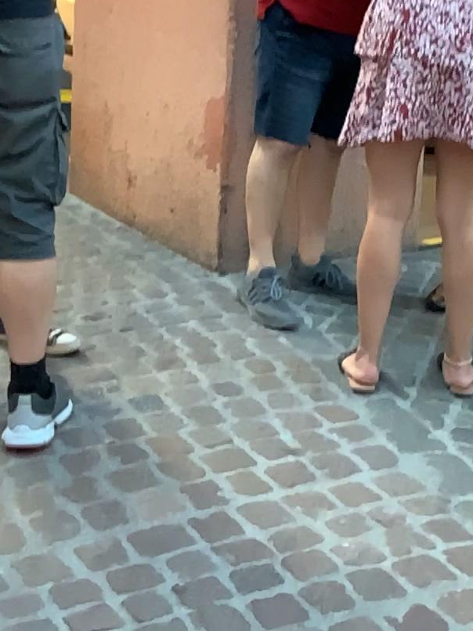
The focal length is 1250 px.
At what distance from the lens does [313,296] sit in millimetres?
3762

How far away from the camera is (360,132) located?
303 centimetres

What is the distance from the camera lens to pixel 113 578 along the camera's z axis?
7.38 ft

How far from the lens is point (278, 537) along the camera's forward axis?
241 cm

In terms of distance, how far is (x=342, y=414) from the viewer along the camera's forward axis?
2983 mm

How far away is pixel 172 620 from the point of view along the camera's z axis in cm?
214

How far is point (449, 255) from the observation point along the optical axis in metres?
3.28

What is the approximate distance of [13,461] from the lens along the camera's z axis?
8.68ft
